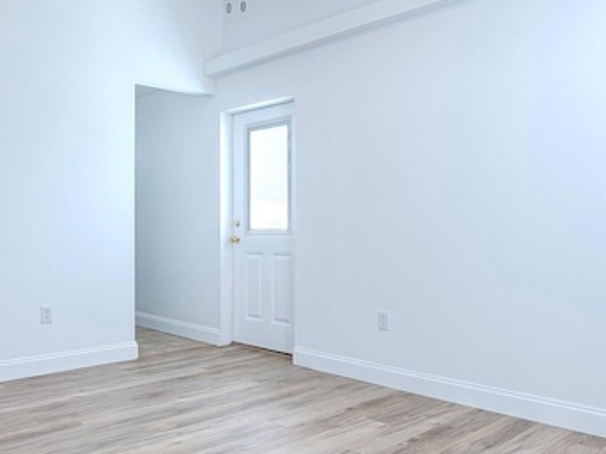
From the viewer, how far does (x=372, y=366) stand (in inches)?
151

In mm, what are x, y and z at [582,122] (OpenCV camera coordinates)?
(1452, -540, 2941)

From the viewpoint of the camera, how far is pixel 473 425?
116 inches

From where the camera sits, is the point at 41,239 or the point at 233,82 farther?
the point at 233,82

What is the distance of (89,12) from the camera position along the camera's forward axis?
4288mm

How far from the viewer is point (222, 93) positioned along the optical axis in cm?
506

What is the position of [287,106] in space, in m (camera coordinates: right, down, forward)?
(-0.13, -0.98, 4.66)

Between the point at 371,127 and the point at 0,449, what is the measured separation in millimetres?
2882

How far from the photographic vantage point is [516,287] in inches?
124

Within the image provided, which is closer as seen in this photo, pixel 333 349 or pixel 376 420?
pixel 376 420

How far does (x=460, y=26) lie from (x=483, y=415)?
2300 millimetres

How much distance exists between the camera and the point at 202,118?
528 centimetres

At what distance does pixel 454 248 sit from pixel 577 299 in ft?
2.50

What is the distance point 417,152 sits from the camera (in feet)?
12.0

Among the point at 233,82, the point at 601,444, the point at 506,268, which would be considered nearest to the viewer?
the point at 601,444

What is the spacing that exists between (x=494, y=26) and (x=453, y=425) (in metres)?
2.26

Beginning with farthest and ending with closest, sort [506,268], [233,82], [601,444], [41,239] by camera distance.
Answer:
[233,82]
[41,239]
[506,268]
[601,444]

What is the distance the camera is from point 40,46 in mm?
4040

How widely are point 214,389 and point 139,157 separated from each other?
3288mm

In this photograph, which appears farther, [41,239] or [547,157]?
[41,239]

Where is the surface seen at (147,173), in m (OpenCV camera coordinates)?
(-1.64, -0.56, 5.96)

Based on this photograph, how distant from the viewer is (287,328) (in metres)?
4.66

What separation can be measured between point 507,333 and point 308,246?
5.44 ft
